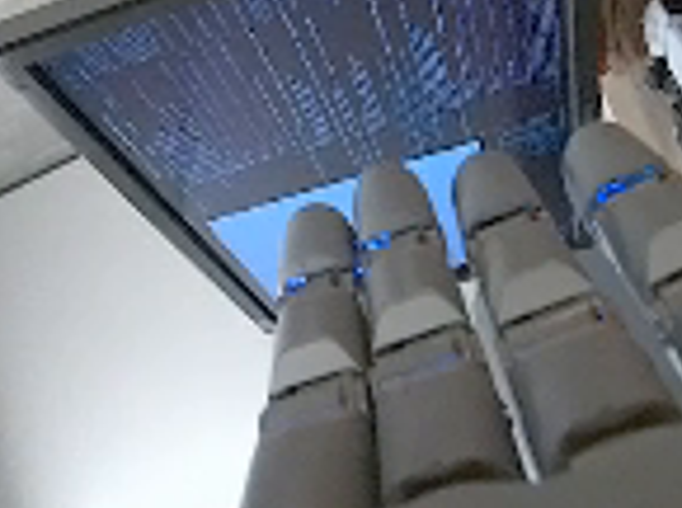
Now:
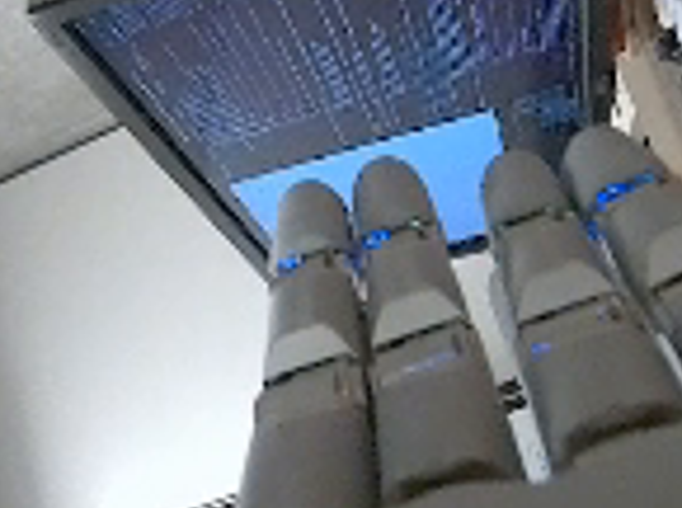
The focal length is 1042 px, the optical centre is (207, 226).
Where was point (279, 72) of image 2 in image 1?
[255, 110]
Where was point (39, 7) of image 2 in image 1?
[4, 48]
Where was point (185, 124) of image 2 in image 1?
[159, 164]
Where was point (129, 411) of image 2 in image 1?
[110, 437]
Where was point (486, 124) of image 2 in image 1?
[471, 155]
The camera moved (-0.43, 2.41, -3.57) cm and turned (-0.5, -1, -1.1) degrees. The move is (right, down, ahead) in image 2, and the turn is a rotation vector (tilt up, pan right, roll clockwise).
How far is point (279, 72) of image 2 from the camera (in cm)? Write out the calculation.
Match in image 1: (255, 110)
Lens distortion: small, but non-square pixels can throw off triangulation
Depth by eye ≈ 78.8 cm
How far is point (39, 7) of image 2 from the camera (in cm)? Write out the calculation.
Match in image 1: (4, 48)
Lens distortion: small, but non-square pixels can throw off triangulation
Depth by eye ≈ 67.9 cm
